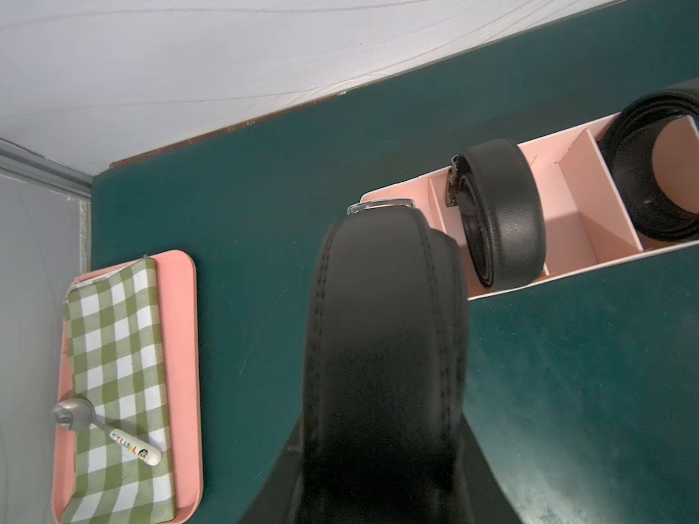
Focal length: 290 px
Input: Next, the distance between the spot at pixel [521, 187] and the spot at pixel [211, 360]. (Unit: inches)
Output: Around 15 in.
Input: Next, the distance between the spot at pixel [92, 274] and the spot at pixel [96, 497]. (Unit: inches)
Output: Around 11 in.
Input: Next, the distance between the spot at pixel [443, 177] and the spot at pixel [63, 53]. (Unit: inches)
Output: Around 16 in.
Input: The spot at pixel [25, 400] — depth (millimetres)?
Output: Estimated at 418 mm.
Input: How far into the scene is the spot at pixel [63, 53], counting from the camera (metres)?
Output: It's 0.32 m away.
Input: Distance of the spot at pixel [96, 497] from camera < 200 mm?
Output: no
